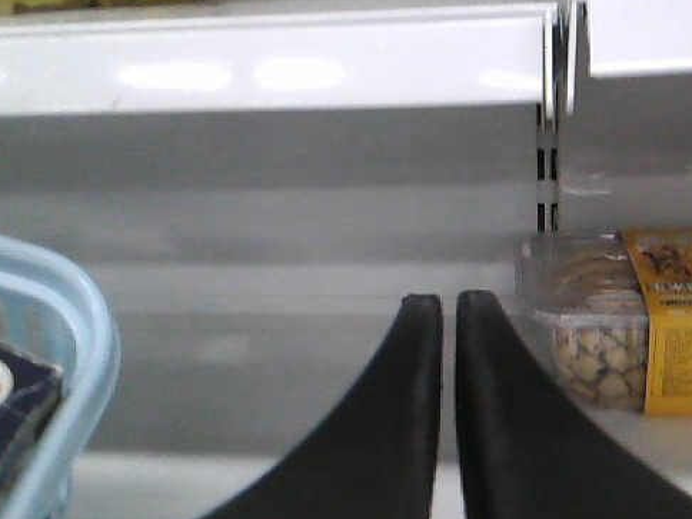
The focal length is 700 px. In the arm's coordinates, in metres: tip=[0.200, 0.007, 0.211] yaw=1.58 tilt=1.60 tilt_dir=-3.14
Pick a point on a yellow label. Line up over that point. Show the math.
Yellow label: pixel (675, 322)
Where the gripper would land: below the picture
Offset right in the picture ≈ 0.142 m
Offset up in the picture ≈ 0.290 m
Picture right, in the arm's axes = (cos(yaw), sin(yaw)) = (cos(1.58), sin(1.58)) = (-0.009, 1.000)
Picture up, in the arm's axes = (-sin(yaw), cos(yaw)) = (-1.000, -0.009)
Move = offset right × picture right + offset up × picture up = 0.142 × (-0.009, 1.000) + 0.290 × (-1.000, -0.009) = (-0.291, 0.139) m
New position = tip + move = (0.200, 0.007) + (-0.291, 0.139) = (-0.091, 0.146) m
Length of the move = √((-0.291)² + 0.139²) = 0.322 m
Lined up already (within 0.02 m)? 0.322 ≥ 0.02, so no
